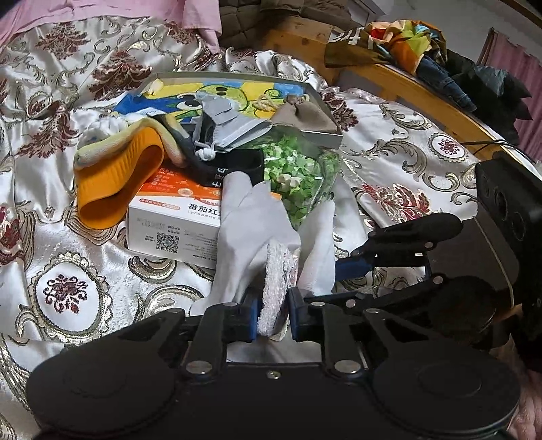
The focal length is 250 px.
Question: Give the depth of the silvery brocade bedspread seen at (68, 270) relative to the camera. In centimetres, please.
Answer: 14.2 cm

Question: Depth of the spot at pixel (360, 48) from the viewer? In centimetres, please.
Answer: 51.0 cm

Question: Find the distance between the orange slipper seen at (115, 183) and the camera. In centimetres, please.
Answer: 17.8 cm

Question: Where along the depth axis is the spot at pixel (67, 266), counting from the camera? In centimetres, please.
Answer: 14.3 cm

